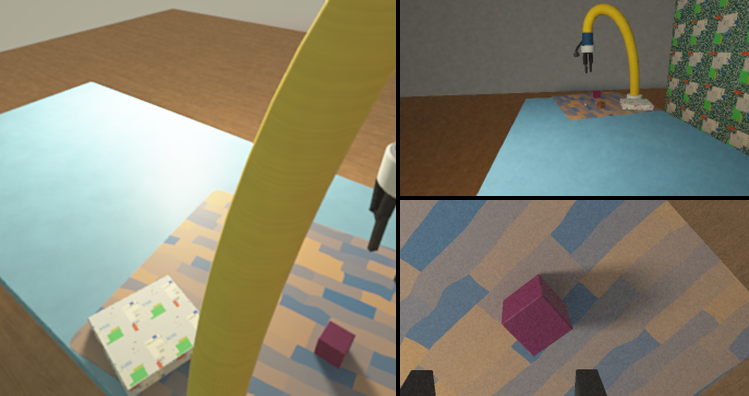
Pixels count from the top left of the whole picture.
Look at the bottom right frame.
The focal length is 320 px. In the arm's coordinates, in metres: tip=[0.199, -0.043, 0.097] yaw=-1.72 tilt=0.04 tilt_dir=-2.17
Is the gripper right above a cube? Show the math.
Cube: pixel (535, 316)
Spot straight below the gripper: (511, 247)
Error right in the image ≈ 0.017 m
Error up in the image ≈ -0.040 m
Image right, in the arm's axes = (cos(yaw), sin(yaw)) = (cos(-1.72), sin(-1.72)) = (-0.149, -0.989)
Image up, in the arm's axes = (-sin(yaw), cos(yaw)) = (0.989, -0.149)
Move = error right × image right + error up × image up = 0.017 × (-0.149, -0.989) + (-0.040) × (0.989, -0.149) = (-0.042, -0.011) m
Goal = tip + move = (0.199, -0.043) + (-0.042, -0.011) = (0.157, -0.054) m
Length of the move = √((-0.042)² + (-0.011)²) = 0.043 m
Lined up (within 0.02 m)? 0.043 ≥ 0.02, so no
